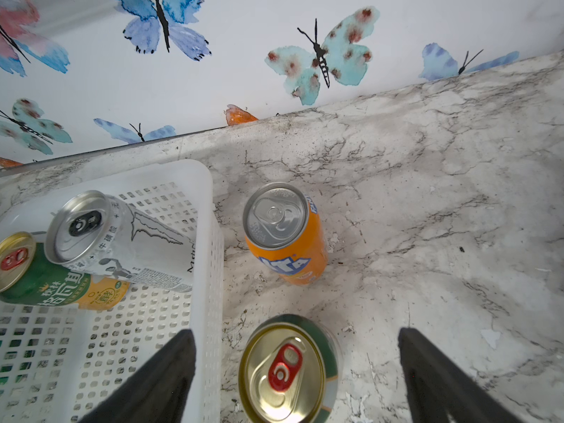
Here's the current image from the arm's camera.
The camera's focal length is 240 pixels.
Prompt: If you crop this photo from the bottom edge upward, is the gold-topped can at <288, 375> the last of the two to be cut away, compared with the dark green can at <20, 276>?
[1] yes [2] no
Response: [2] no

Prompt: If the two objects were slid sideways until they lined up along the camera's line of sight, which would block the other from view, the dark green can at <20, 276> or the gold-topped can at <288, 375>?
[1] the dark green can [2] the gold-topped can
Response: [2] the gold-topped can

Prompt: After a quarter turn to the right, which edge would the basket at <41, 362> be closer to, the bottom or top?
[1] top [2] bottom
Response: [1] top

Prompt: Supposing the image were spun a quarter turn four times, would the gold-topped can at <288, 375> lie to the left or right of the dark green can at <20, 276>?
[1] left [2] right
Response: [2] right

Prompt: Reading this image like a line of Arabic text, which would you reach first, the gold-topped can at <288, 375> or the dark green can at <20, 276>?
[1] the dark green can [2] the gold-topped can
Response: [2] the gold-topped can

